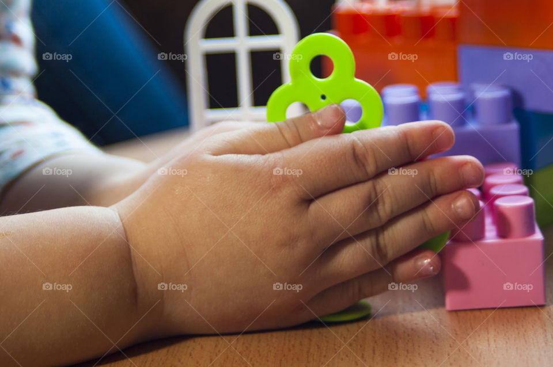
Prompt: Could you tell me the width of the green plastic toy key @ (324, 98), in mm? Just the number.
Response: 42

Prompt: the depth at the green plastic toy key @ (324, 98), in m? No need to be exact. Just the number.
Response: 0.36

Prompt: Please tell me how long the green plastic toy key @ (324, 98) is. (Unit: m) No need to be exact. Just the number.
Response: 0.10

